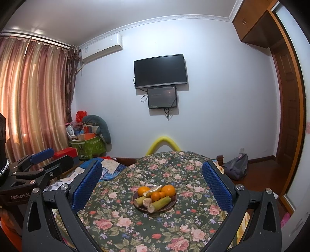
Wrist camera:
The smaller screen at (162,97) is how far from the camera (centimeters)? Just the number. 156.7
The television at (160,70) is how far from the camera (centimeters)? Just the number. 151.4
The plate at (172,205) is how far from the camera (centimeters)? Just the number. 40.2
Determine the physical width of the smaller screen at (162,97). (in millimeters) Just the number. 389
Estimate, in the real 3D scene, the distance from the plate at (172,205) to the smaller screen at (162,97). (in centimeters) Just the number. 137.3
